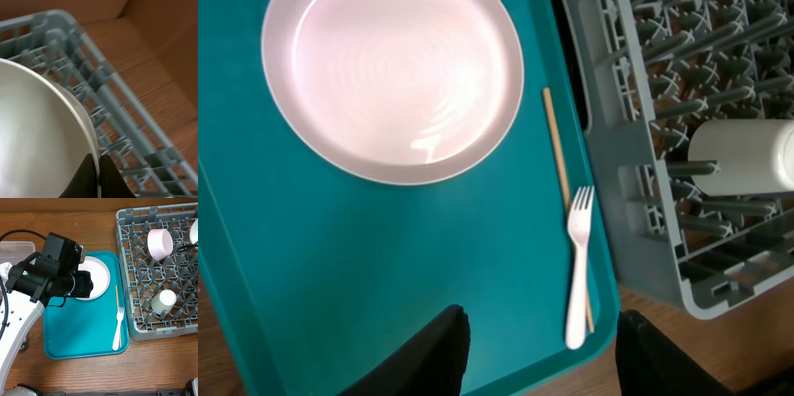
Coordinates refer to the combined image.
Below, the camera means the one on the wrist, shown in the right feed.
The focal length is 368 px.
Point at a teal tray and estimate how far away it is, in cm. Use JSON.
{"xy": [351, 271], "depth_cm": 29.1}
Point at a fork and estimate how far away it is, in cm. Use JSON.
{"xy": [579, 250], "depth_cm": 34.2}
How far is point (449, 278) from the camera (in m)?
0.317
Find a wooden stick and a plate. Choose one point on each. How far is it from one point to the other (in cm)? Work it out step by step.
Wooden stick: pixel (557, 160), depth ≈ 34.2 cm
Plate: pixel (393, 83), depth ≈ 29.1 cm
Offset across the image ≈ 14.5 cm
Depth offset = 34.2 - 29.1 = 5.1 cm
Straight-line distance = √(offset across the image² + depth offset²) = √(14.5² + 5.1²) = 15.4 cm
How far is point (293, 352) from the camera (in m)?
0.281
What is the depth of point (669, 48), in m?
0.296
